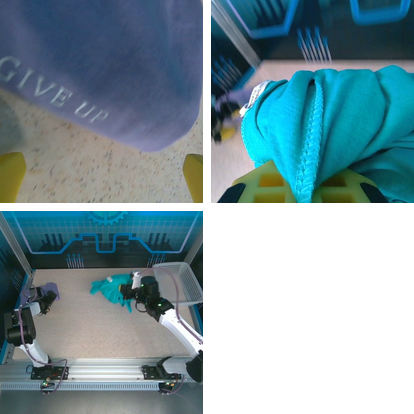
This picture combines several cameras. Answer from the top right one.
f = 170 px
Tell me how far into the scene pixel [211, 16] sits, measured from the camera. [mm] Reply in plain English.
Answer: The camera's distance to pixel [211, 16] comes out to 654 mm.
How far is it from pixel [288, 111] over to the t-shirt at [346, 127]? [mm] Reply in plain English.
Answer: Straight-line distance, pixel [288, 111] to the t-shirt at [346, 127]: 27 mm.
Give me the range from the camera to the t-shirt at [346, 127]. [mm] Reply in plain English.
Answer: The distance between the lens and the t-shirt at [346, 127] is 74 mm.
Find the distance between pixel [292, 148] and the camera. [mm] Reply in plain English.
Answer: Measured from the camera, pixel [292, 148] is 65 mm away.
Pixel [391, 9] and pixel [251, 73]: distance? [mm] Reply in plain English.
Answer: As the crow flies, pixel [391, 9] to pixel [251, 73] is 679 mm.
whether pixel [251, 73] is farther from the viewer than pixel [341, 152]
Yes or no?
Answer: Yes
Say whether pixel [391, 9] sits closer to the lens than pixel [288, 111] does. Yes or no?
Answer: No
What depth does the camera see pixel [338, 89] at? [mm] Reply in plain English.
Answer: Looking through the camera, pixel [338, 89] is about 86 mm away.
